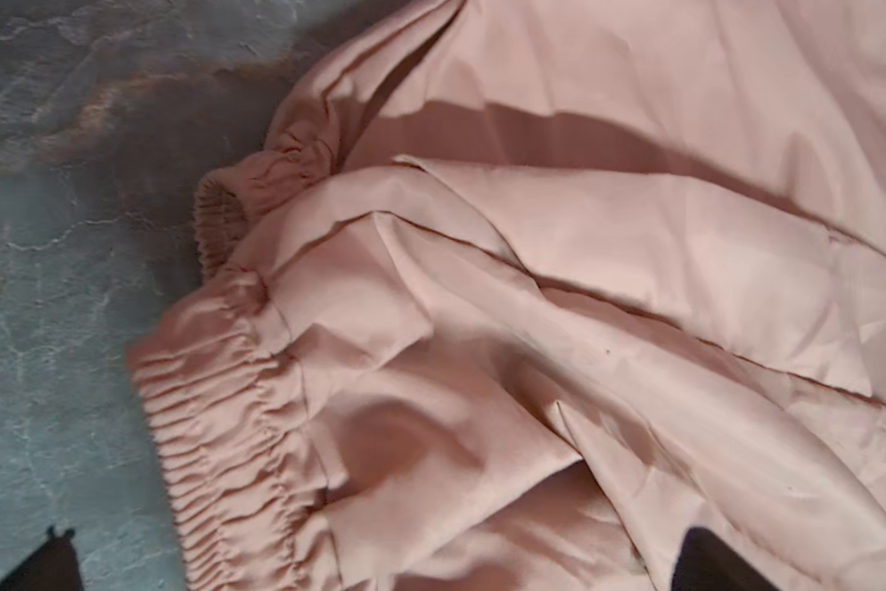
Find the pink shorts. Give the pixel, then the depth in cm.
Answer:
(595, 295), 24.0 cm
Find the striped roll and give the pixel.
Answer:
This photo doesn't show any striped roll.
